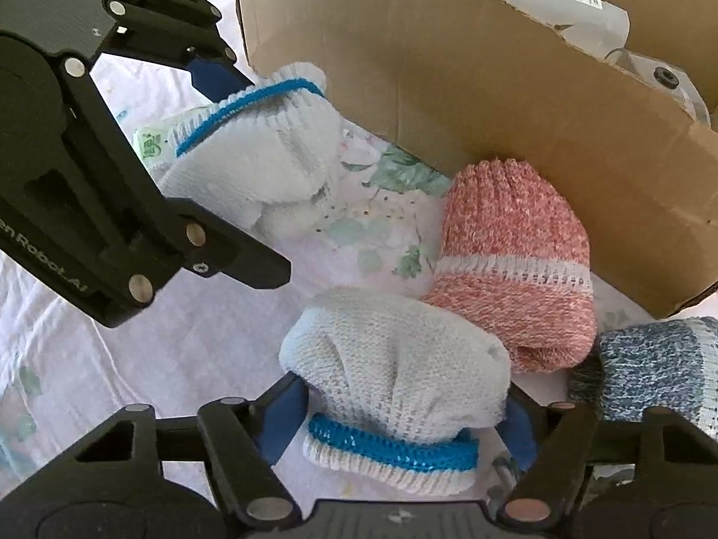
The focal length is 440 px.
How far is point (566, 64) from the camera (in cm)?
12.5
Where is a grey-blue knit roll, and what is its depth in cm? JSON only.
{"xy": [683, 364], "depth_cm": 14.1}
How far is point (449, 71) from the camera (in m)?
0.159
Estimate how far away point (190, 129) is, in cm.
15.3
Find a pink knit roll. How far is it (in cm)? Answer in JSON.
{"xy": [514, 272], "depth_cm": 15.8}
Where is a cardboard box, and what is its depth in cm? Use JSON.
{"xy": [426, 60], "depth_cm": 16.1}
